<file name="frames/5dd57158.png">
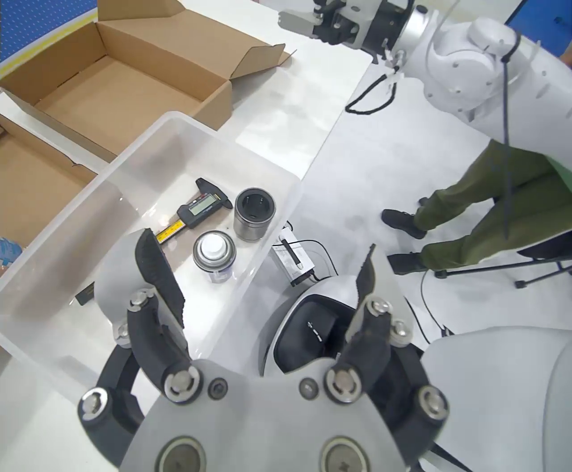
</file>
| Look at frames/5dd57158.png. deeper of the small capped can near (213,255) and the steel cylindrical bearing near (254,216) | The steel cylindrical bearing |
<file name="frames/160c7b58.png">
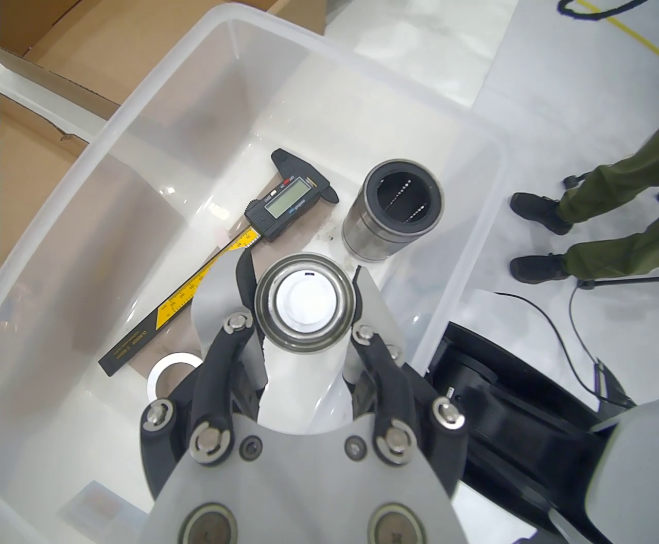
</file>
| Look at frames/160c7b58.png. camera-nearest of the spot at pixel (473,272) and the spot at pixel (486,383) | The spot at pixel (486,383) |
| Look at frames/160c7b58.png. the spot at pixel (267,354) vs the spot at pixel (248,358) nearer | The spot at pixel (248,358) |
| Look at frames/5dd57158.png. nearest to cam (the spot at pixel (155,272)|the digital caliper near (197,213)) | The spot at pixel (155,272) |
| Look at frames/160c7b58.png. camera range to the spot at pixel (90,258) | 6 in |
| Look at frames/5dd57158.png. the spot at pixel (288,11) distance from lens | 10 in |
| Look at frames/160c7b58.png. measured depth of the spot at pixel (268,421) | 7 in |
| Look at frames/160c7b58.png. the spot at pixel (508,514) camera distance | 20 in |
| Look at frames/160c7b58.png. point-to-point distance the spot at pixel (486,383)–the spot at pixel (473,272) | 19 in |
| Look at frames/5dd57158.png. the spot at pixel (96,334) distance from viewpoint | 10 in |
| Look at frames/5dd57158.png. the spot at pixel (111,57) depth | 16 in |
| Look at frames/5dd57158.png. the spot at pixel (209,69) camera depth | 14 in |
